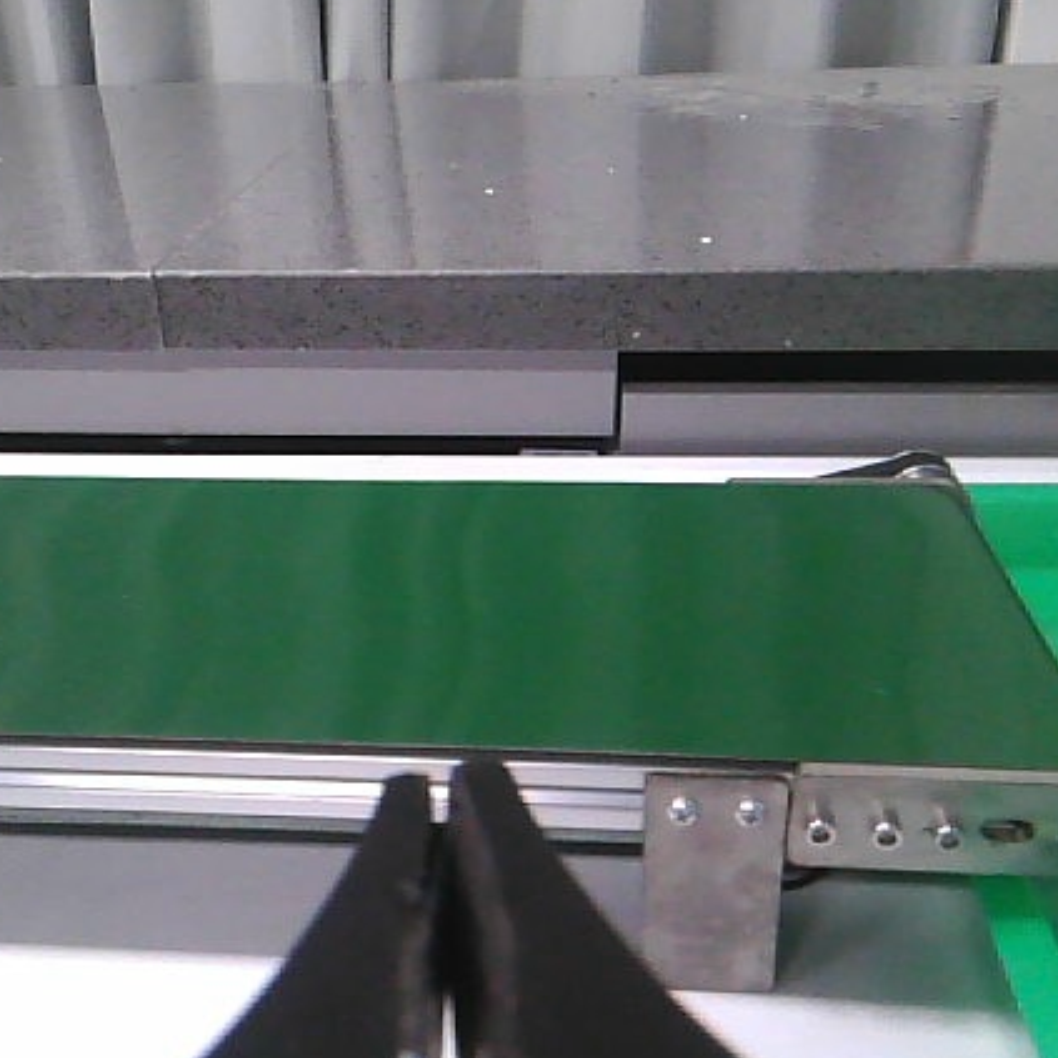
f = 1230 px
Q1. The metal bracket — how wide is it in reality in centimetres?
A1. 3.3 centimeters

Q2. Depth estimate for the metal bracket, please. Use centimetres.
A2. 30.1 centimeters

